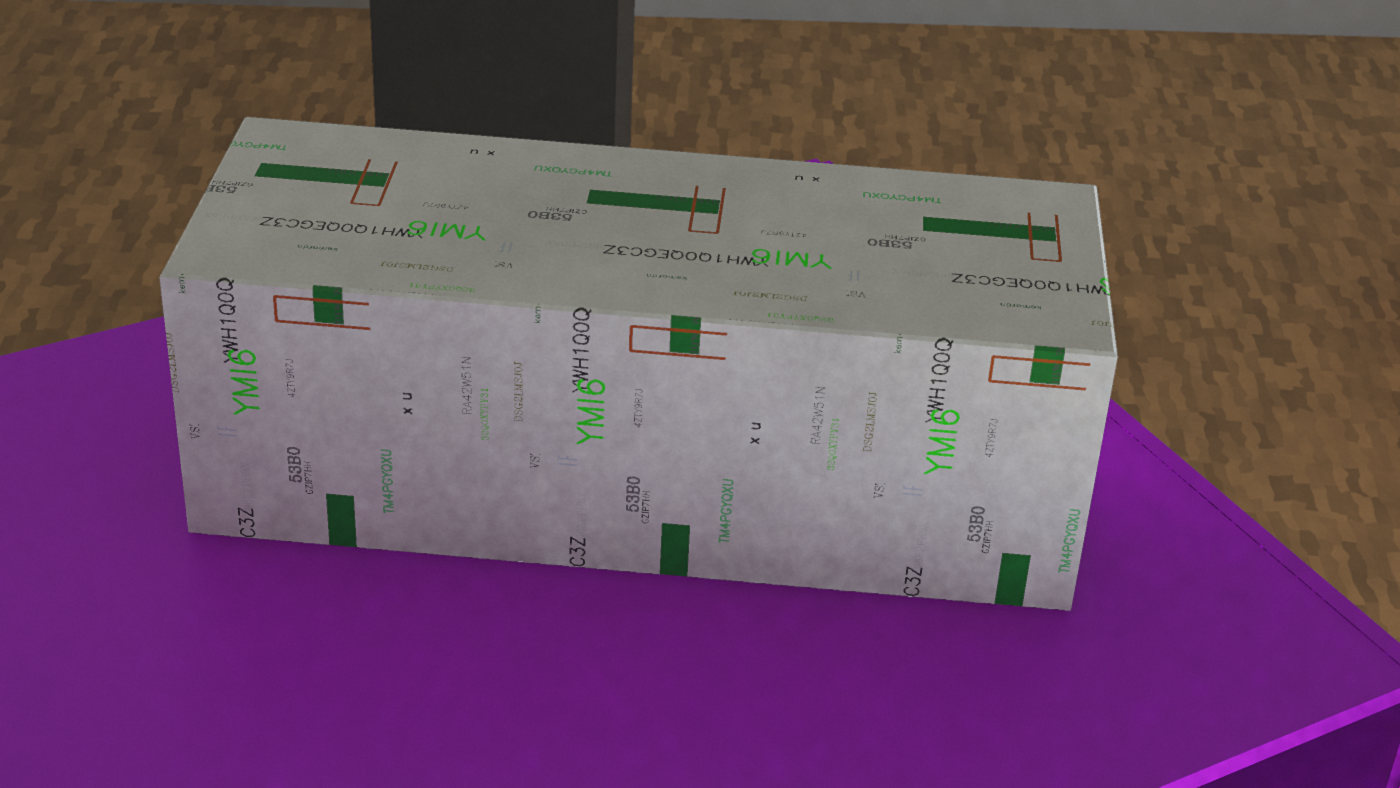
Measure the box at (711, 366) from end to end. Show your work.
Physical span ≈ 20.8 cm
Endpoints: (165, 321), (1108, 400)
Span in pixels = sqrt((1108 - 165)^2 + (400 - 321)^2) = 946 px
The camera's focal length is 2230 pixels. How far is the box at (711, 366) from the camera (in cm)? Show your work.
Depth = focal length * physical span / span in pixels = 2230 * 20.8 / 946 = 49.0 cm
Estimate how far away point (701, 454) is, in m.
0.50
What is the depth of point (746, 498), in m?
0.51
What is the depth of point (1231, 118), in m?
2.97
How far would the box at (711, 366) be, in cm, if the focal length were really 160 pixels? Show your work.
Depth = focal length * physical span / span in pixels = 160 * 20.8 / 946 = 3.5 cm
